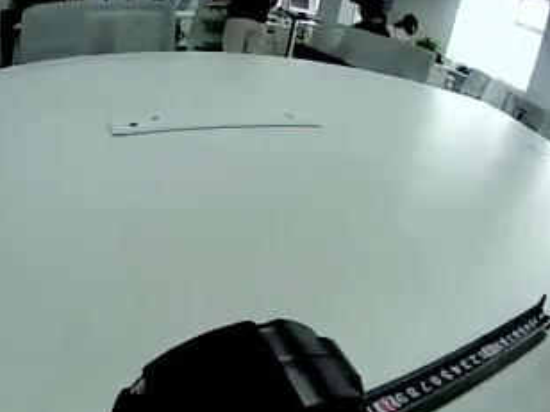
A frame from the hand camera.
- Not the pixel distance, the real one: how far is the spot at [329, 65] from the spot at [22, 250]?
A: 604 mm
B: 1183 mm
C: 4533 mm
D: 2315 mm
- B
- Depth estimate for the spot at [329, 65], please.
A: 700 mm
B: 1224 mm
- B
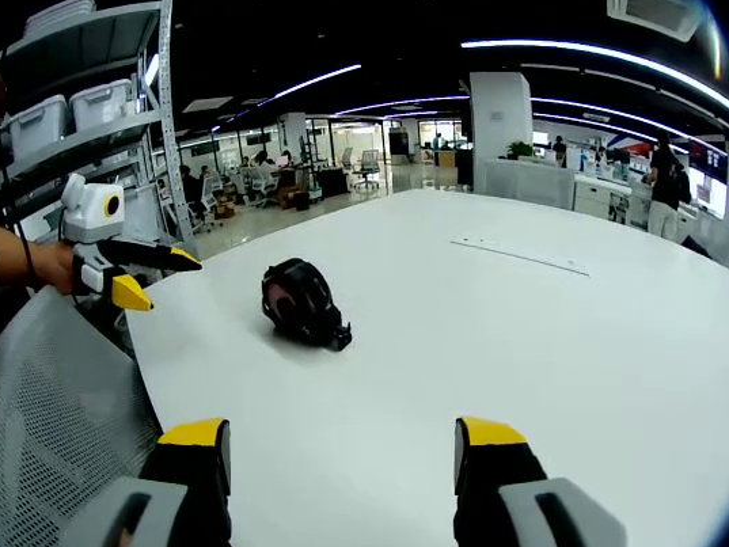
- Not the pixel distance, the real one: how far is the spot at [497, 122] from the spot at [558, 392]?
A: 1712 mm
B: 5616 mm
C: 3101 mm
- B
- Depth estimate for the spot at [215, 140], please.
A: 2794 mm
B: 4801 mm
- B
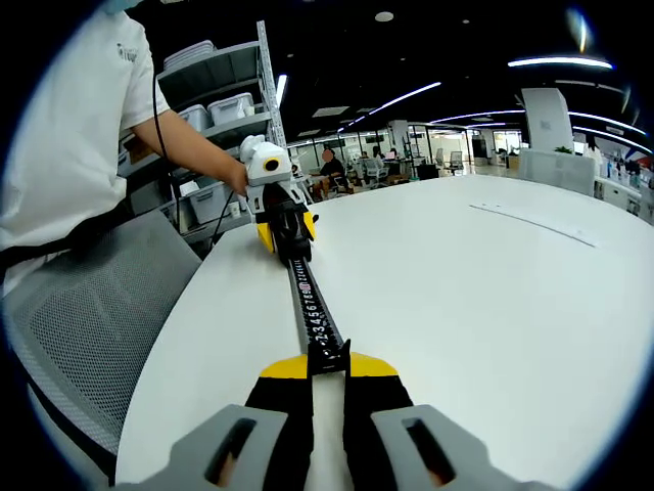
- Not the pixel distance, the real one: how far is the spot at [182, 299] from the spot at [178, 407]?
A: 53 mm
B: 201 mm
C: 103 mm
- B
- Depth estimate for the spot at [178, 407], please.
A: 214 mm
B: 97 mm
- B
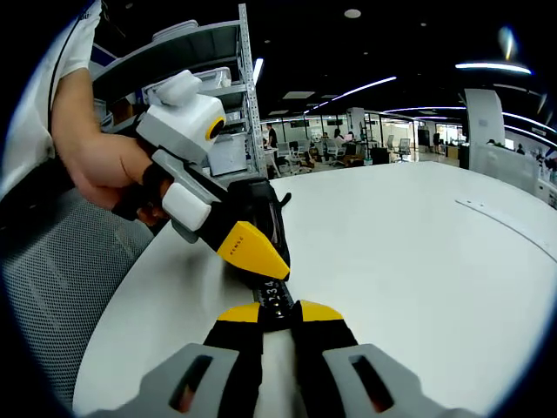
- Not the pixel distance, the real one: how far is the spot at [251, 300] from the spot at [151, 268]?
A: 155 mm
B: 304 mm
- A
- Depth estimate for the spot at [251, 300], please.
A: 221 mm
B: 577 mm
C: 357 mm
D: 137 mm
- D
